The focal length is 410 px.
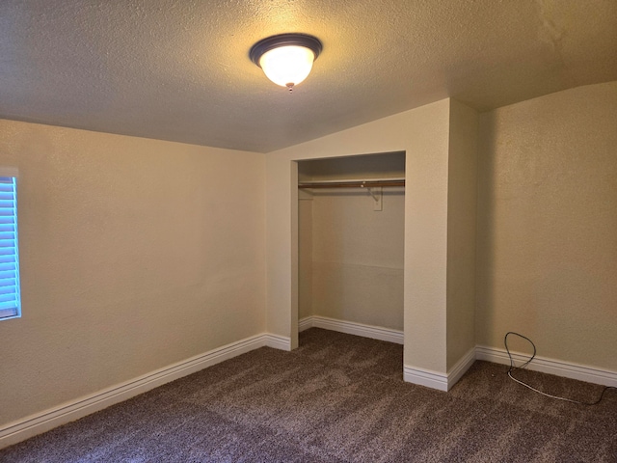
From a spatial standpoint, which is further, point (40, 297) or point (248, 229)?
point (248, 229)

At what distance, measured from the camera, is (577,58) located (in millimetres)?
2383

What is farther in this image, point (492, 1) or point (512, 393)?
point (512, 393)

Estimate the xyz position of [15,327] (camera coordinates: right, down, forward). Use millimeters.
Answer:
(-1598, 524, 2244)

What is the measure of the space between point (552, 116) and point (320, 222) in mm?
2277

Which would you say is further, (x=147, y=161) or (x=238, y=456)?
(x=147, y=161)

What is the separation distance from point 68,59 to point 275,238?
2316 mm

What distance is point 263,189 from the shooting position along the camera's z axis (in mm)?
3768

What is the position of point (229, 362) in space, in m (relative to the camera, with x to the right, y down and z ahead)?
(-0.65, 1.09, 3.42)

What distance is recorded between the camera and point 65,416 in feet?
7.98

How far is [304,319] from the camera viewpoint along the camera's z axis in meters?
4.38

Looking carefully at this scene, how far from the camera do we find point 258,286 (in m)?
3.78

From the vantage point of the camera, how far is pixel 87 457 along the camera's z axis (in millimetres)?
2129

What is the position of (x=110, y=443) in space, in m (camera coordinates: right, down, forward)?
(-1.09, 1.16, 2.26)

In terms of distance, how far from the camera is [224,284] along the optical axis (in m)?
3.44

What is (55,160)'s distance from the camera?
2.38 meters

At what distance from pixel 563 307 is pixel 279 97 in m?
2.61

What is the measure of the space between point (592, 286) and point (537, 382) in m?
0.81

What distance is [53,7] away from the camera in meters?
1.34

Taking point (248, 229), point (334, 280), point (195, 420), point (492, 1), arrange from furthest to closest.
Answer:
point (334, 280) > point (248, 229) > point (195, 420) > point (492, 1)

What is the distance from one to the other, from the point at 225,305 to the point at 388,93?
2109 mm

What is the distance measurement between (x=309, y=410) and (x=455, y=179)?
1.86m

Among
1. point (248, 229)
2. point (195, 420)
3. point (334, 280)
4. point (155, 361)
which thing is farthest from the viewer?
point (334, 280)
